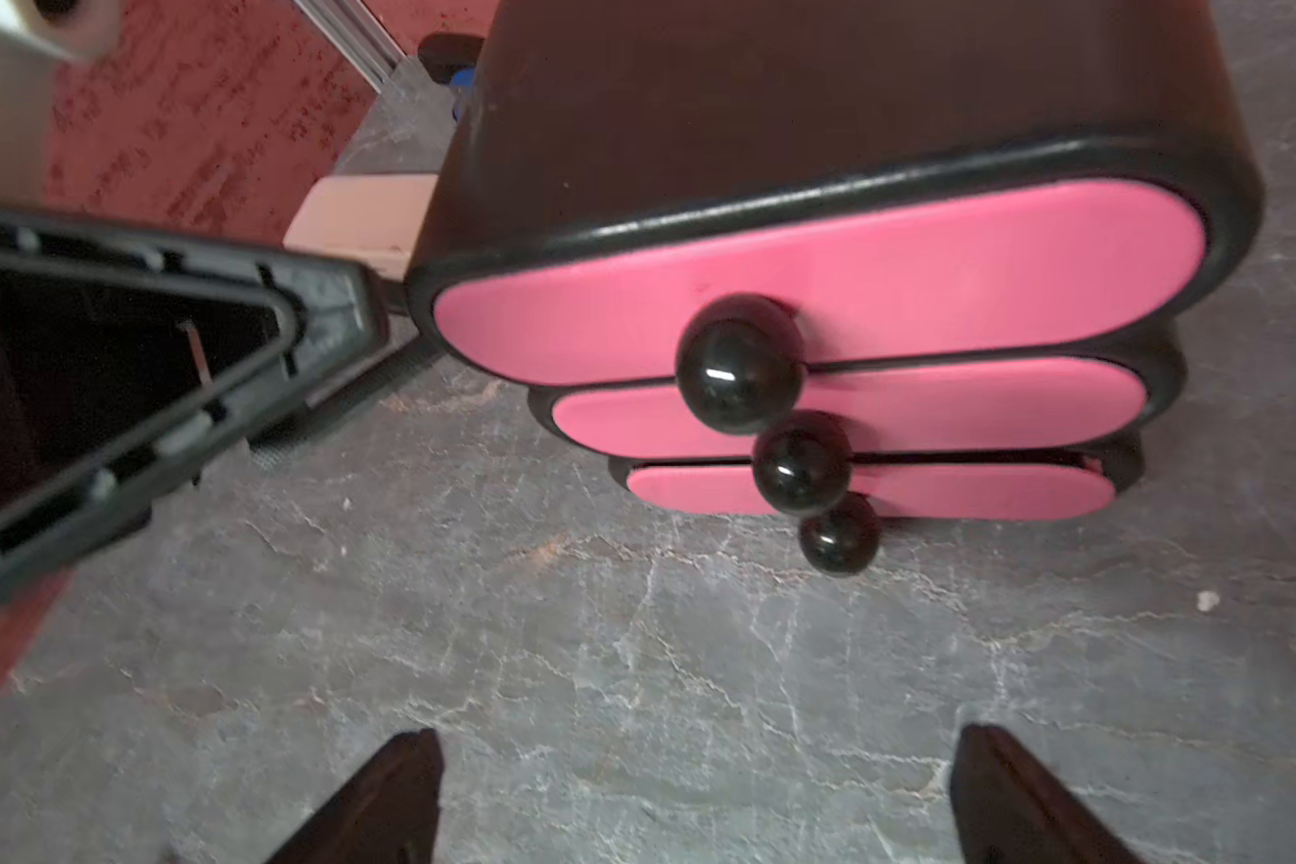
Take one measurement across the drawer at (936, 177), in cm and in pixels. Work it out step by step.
True size ≈ 19.4 cm
Edge pixels: (495, 16), (1222, 283)
Apparent size = sqrt((1222 - 495)^2 + (283 - 16)^2) = 774 px
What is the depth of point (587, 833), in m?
0.271
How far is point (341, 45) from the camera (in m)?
0.647
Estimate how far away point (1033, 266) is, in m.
0.129
